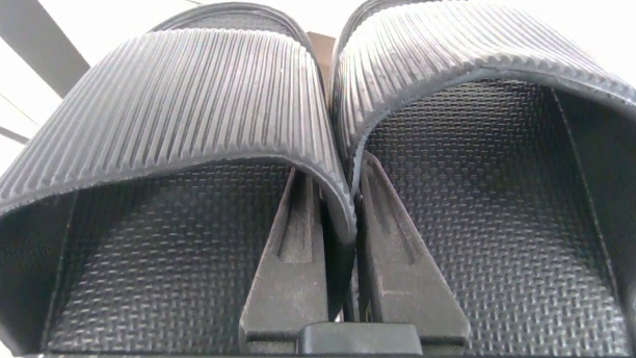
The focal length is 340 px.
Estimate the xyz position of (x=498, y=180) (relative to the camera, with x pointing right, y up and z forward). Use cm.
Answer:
(7.2, -0.1, 13.7)

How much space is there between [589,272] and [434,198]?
0.060 m

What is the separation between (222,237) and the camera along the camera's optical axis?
124 millimetres

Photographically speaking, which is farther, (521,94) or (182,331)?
(521,94)

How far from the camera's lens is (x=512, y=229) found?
13.0 centimetres

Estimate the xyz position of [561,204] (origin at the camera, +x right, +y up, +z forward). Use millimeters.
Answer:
(94, -10, 134)

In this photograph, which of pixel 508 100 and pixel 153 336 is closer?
pixel 153 336

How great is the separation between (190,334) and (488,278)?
0.104 metres

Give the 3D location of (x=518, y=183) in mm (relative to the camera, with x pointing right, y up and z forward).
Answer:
(79, -2, 137)

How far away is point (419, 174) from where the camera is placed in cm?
13.8

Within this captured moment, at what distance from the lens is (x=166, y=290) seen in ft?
0.372

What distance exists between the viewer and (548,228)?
131mm

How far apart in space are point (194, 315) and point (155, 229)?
3.5 centimetres

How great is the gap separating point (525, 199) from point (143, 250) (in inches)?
5.70

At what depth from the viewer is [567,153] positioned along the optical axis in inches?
5.45

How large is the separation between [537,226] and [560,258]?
0.013m

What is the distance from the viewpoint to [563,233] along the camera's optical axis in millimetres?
130

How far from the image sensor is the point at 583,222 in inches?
5.16

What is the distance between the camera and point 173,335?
109mm

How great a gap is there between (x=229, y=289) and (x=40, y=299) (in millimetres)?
59
